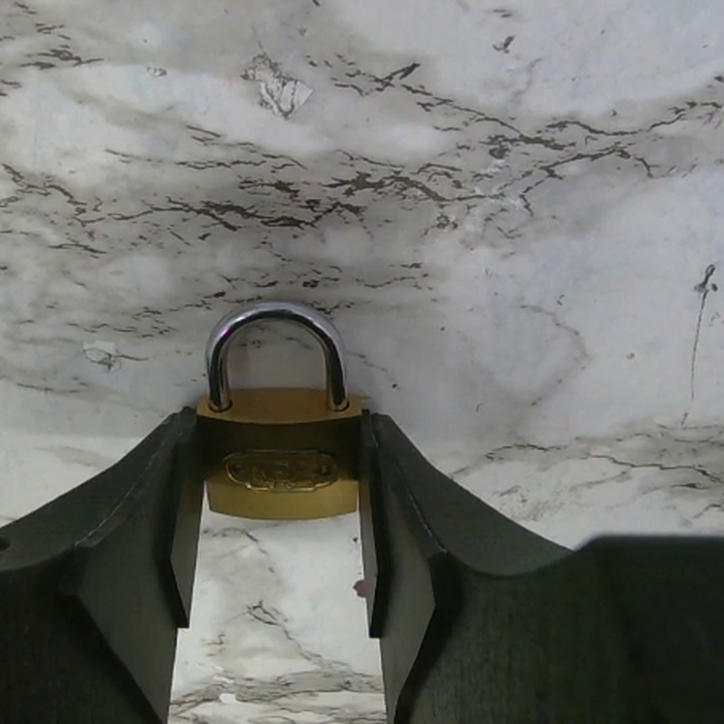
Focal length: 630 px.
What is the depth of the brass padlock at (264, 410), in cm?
14.3
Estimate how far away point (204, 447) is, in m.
0.142
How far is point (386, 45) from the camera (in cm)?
10.8
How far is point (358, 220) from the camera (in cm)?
12.5
